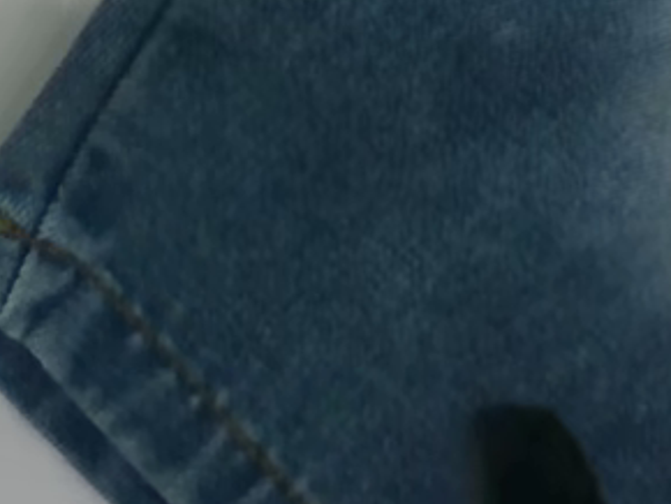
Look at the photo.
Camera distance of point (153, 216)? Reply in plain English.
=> The distance between the lens and point (153, 216) is 0.234 meters.
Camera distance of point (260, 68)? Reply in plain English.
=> The distance between the lens and point (260, 68) is 0.232 meters.
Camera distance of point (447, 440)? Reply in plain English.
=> The distance between the lens and point (447, 440) is 0.253 meters.
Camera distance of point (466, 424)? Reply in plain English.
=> The distance between the lens and point (466, 424) is 0.253 meters.
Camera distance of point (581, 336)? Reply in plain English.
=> The distance between the lens and point (581, 336) is 0.251 meters.
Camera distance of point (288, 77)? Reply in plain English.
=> The distance between the lens and point (288, 77) is 0.233 meters.
